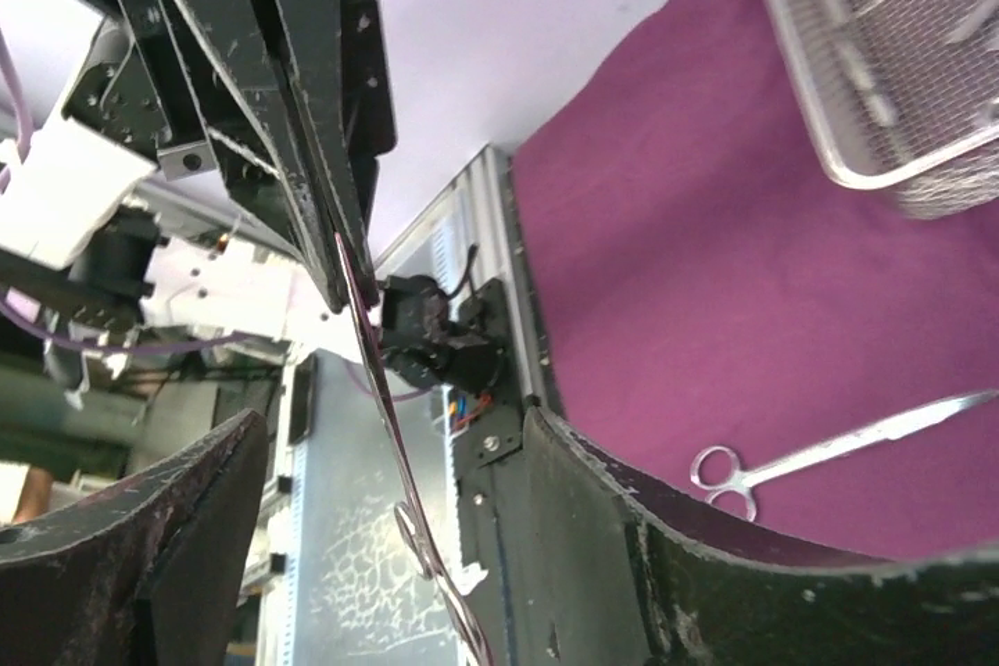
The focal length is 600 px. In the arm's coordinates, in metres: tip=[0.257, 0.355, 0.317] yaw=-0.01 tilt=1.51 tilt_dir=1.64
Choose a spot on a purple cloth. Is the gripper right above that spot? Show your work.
Purple cloth: at (767, 312)
Spot straight below the gripper: (880, 579)
Gap right in the picture: about 0.000 m
Gap up in the picture: about 0.165 m
Picture right, in the arm's axes = (cos(yaw), sin(yaw)) = (cos(-0.01), sin(-0.01)) = (1.000, -0.010)
Picture up, in the arm's axes = (-sin(yaw), cos(yaw)) = (0.010, 1.000)
Move = gap right * picture right + gap up * picture up = 0.000 * (1.000, -0.010) + 0.165 * (0.010, 1.000) = (0.002, 0.165) m
Target = tip + move = (0.257, 0.355) + (0.002, 0.165) = (0.259, 0.520) m
Length of the move = sqrt(0.002^2 + 0.165^2) = 0.165 m
Lined up (within 0.02 m)? 0.165 >= 0.02, so no
